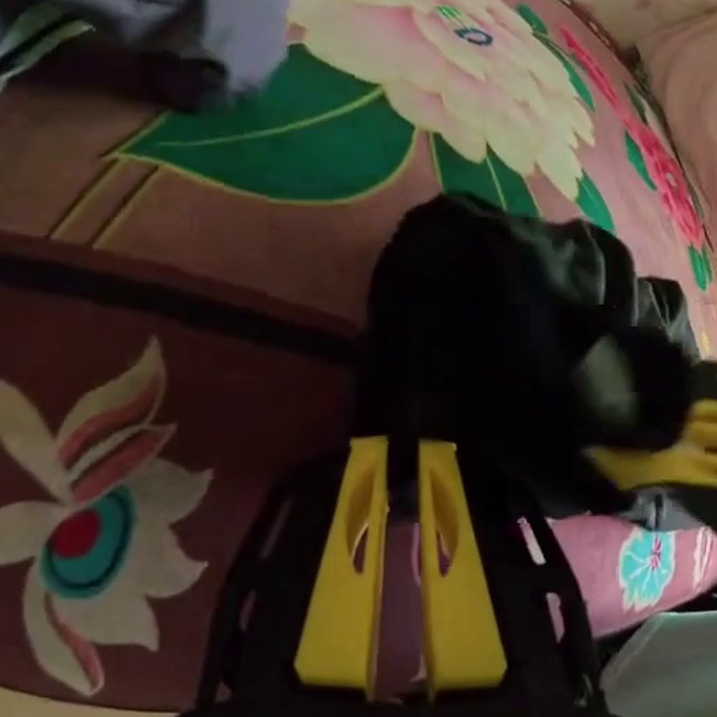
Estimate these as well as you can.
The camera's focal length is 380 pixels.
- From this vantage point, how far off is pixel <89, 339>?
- 135 millimetres
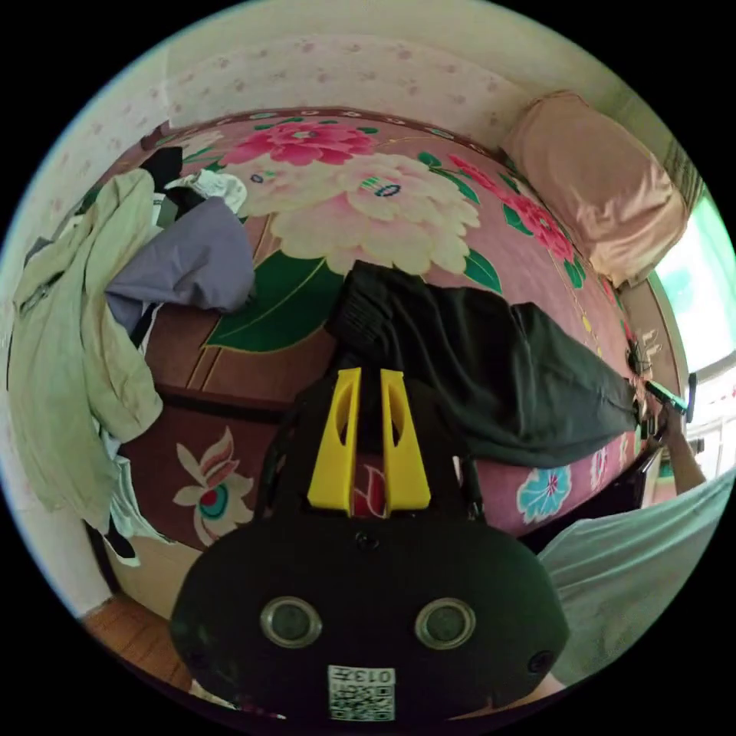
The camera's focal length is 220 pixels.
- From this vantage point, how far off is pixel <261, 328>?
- 222 millimetres
